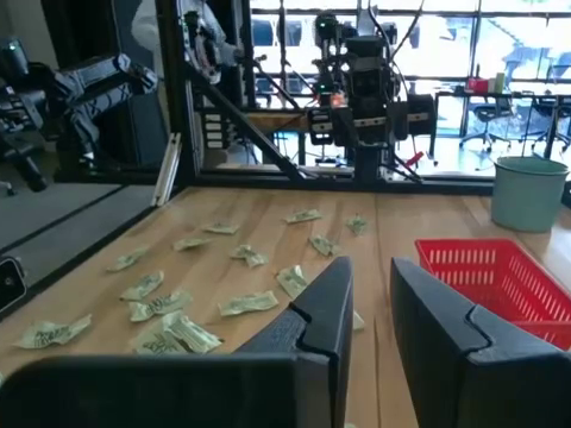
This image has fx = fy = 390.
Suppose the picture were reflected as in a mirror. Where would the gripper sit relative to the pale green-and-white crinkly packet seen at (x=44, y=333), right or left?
left
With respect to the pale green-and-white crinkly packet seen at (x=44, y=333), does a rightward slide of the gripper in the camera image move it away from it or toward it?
away from it
